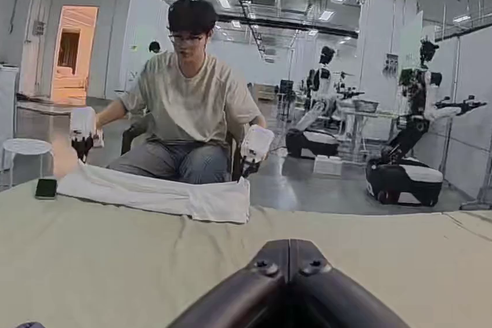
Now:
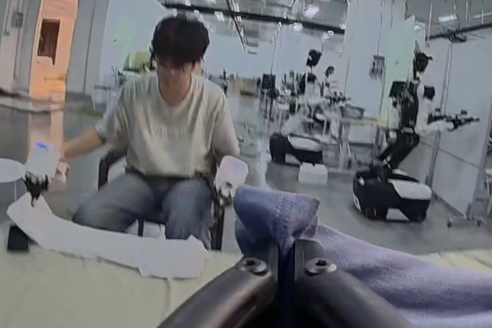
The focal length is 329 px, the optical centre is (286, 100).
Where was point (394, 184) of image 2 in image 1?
[406, 168]
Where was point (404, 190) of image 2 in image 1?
[416, 173]
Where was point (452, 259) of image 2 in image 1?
[455, 217]
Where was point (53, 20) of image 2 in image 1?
[73, 29]
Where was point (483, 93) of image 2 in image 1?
[490, 82]
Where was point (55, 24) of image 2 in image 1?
[75, 34]
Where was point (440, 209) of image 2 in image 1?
[453, 195]
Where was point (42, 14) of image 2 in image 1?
[62, 24]
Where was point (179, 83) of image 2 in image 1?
[195, 54]
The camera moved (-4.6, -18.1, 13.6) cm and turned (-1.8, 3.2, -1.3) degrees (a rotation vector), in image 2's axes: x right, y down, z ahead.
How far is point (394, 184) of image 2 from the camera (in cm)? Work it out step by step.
Match in image 1: (406, 168)
Lens distortion: too large to triangulate
Depth by eye ≈ 274.1 cm
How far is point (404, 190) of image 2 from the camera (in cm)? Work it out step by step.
Match in image 1: (416, 173)
Lens distortion: too large to triangulate
Depth by eye ≈ 270.2 cm
